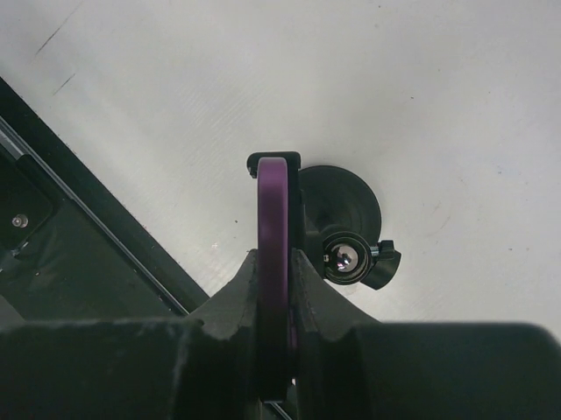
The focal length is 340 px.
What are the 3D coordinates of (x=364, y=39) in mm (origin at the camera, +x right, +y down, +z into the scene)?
(79, -167, 324)

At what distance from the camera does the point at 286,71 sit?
33.0cm

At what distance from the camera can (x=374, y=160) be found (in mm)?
334

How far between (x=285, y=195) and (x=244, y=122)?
0.866 feet

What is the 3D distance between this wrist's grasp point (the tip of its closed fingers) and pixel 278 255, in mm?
60

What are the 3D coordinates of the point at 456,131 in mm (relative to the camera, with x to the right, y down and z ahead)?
(169, -80, 329)

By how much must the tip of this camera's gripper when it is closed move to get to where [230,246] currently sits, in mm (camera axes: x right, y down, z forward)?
(-50, 15, 199)

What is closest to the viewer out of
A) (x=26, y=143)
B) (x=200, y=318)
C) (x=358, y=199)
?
(x=200, y=318)

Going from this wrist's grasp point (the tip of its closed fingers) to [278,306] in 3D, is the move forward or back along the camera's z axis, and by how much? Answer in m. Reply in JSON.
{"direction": "back", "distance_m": 0.061}

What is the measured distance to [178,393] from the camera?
1.37 inches

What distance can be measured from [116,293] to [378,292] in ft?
0.89

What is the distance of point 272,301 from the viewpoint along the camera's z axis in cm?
8.8

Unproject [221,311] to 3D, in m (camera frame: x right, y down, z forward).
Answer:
(-0.014, 0.023, 0.082)

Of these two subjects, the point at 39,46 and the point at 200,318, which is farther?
the point at 39,46

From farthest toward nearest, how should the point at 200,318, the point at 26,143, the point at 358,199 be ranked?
the point at 26,143, the point at 358,199, the point at 200,318

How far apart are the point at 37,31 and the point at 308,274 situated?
39.2cm

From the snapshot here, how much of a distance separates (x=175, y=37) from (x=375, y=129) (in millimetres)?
215

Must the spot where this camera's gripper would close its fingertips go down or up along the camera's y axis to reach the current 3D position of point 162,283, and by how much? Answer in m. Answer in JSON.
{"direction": "down", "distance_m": 0.055}

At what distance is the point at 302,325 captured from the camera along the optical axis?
0.07 meters

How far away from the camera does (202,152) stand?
34.1 centimetres

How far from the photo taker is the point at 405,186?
336 millimetres

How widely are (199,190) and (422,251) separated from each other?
232 mm

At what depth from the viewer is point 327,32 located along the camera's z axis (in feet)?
1.06

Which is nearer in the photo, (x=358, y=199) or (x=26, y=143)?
(x=358, y=199)

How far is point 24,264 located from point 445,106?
455 millimetres

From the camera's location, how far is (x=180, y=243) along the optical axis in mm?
350
